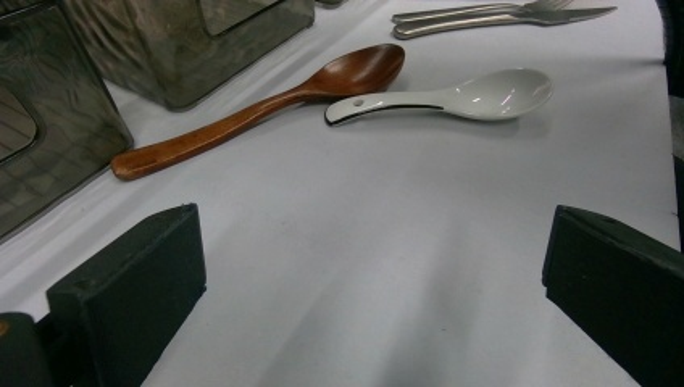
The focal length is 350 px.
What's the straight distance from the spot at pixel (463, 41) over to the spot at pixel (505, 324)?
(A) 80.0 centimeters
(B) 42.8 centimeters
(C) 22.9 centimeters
C
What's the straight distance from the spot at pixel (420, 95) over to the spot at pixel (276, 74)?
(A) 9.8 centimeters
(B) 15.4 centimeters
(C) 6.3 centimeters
A
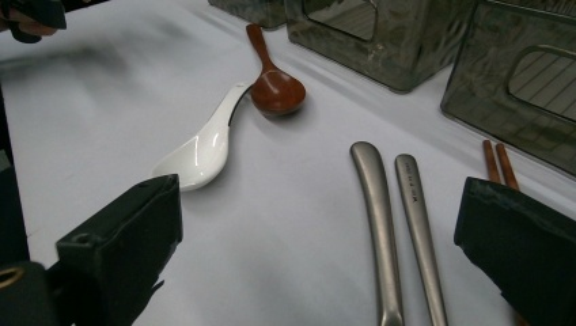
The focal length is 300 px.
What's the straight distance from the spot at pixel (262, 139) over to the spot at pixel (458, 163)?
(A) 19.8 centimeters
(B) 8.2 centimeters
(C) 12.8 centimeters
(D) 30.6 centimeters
C
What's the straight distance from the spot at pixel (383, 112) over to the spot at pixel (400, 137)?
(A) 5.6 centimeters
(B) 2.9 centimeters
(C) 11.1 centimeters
B
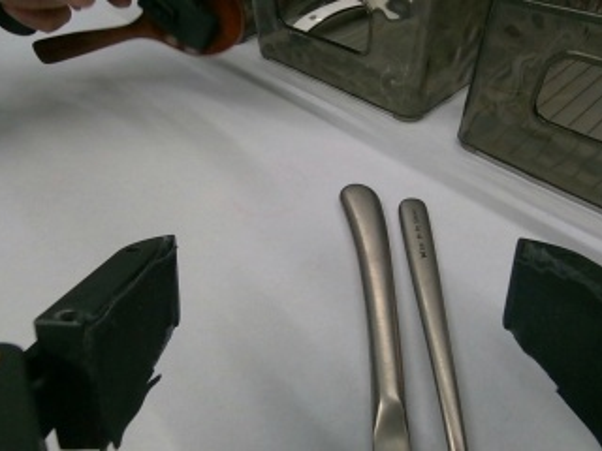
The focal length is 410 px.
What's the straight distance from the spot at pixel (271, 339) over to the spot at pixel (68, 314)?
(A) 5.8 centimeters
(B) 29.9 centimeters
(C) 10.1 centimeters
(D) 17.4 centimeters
C
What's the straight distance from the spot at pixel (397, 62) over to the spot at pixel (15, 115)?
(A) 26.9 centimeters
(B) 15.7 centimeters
A
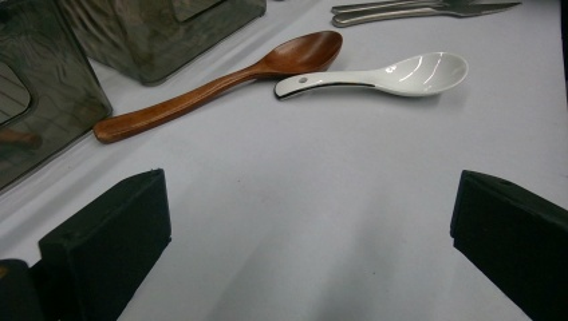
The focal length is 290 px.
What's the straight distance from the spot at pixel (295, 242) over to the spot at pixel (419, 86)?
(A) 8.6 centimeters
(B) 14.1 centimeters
B
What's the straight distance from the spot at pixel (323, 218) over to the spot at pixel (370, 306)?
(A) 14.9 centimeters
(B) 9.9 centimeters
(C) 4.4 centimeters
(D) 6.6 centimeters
C
